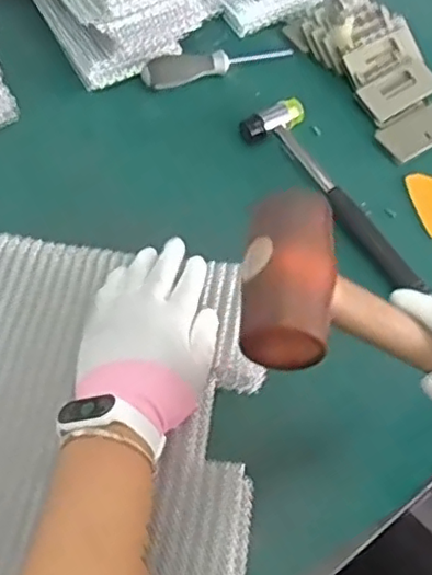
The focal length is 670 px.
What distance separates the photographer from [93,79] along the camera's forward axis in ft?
2.201

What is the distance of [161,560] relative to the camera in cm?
44.2

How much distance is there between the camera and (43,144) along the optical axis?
66.4cm

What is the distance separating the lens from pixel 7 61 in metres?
0.673

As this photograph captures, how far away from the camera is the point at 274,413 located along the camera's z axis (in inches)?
22.49

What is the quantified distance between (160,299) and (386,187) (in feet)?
0.823

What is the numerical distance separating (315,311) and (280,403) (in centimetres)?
23.8

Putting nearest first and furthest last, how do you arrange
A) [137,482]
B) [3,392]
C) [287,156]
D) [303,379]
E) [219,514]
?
[137,482]
[219,514]
[3,392]
[303,379]
[287,156]

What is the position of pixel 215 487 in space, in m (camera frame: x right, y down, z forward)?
(0.000, 0.141, 0.468)

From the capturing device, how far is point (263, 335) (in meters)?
0.345

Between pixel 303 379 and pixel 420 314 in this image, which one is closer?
pixel 420 314

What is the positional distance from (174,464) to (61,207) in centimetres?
29.5

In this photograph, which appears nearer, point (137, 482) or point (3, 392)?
point (137, 482)

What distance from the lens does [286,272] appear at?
1.177ft

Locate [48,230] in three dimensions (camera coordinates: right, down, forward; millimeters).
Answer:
(-160, -54, 648)

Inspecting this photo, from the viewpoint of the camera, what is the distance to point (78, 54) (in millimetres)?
685

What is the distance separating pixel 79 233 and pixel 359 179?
27.0 cm

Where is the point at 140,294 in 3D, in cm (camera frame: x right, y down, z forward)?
(-5.9, 0.5, 52.9)

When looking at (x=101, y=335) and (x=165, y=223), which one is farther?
(x=165, y=223)

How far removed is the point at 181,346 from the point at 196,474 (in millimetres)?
93

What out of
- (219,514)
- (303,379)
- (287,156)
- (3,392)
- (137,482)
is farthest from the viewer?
(287,156)

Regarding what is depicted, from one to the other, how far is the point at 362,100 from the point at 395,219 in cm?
14.3

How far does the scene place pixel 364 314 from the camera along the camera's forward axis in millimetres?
394
